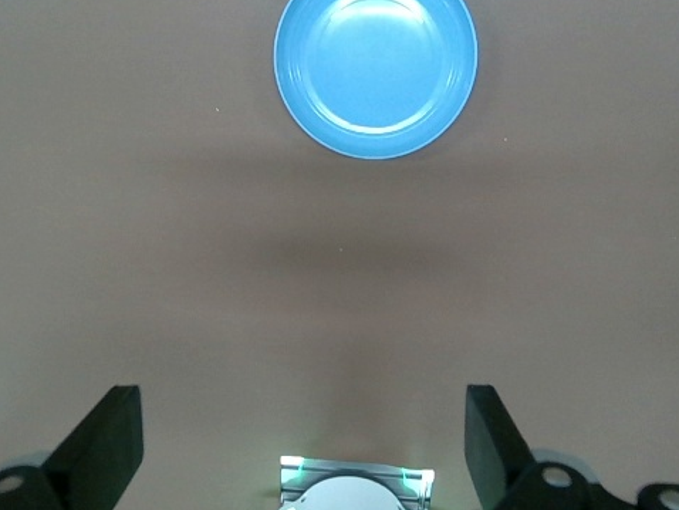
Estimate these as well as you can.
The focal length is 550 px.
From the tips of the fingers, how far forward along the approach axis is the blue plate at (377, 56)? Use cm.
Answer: The blue plate is 40.3 centimeters ahead.
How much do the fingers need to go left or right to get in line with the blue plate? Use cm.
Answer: Estimate: 4.7 centimeters right.
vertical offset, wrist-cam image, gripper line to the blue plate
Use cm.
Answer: The blue plate is 16.1 centimeters up.
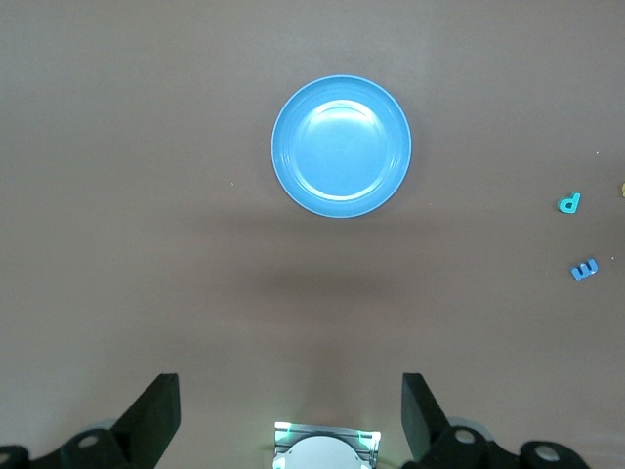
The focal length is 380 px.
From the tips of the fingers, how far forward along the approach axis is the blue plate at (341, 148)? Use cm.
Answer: The blue plate at (341, 148) is 40.3 centimeters ahead.
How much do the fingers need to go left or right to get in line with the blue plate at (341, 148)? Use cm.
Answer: Estimate: 4.7 centimeters right.
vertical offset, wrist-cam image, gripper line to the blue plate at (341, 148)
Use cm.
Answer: The blue plate at (341, 148) is 16.0 centimeters up.
